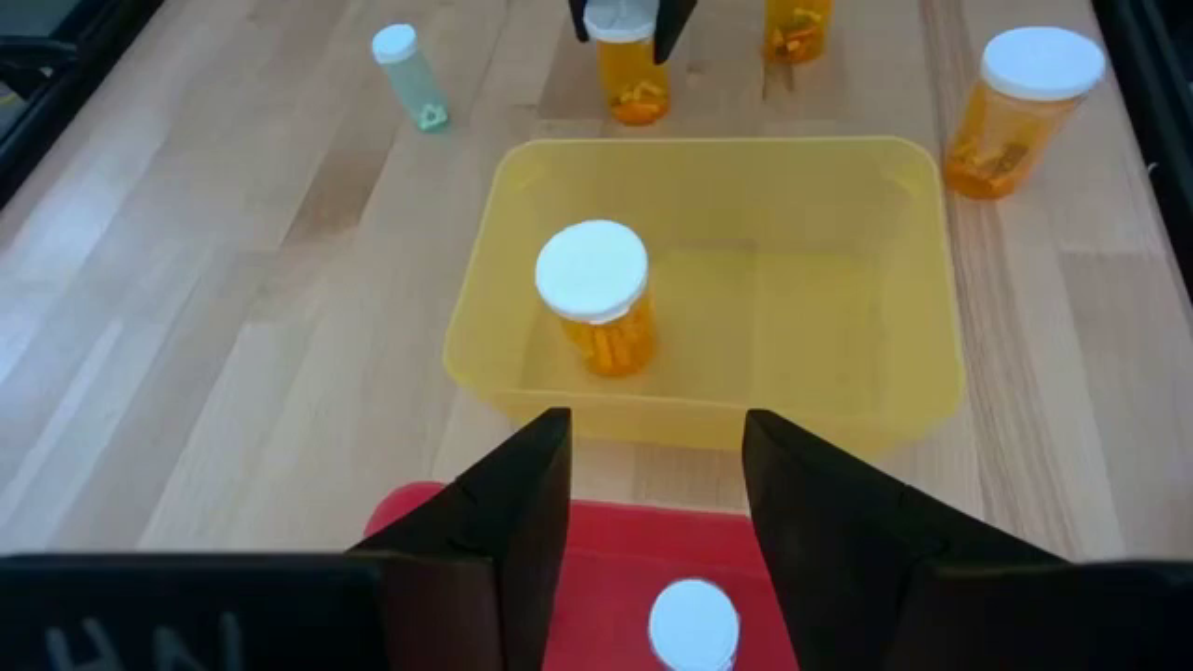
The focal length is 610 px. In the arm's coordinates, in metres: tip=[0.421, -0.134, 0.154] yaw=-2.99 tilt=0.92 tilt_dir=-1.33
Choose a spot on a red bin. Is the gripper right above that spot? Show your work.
Red bin: pixel (616, 548)
Going straight down, the gripper lands at: (674, 601)
Gap right in the picture ≈ -0.022 m
Gap up in the picture ≈ 0.020 m
Picture right, in the arm's axes = (cos(yaw), sin(yaw)) = (cos(-2.99), sin(-2.99)) = (-0.989, -0.151)
Picture up, in the arm's axes = (-sin(yaw), cos(yaw)) = (0.151, -0.989)
Move = gap right × picture right + gap up × picture up = -0.022 × (-0.989, -0.151) + 0.020 × (0.151, -0.989) = (0.025, -0.016) m
Goal = tip + move = (0.421, -0.134) + (0.025, -0.016) = (0.446, -0.150) m
Length of the move = √(0.025² + (-0.016)²) = 0.030 m
Lined up (within 0.02 m)? 0.030 ≥ 0.02, so no
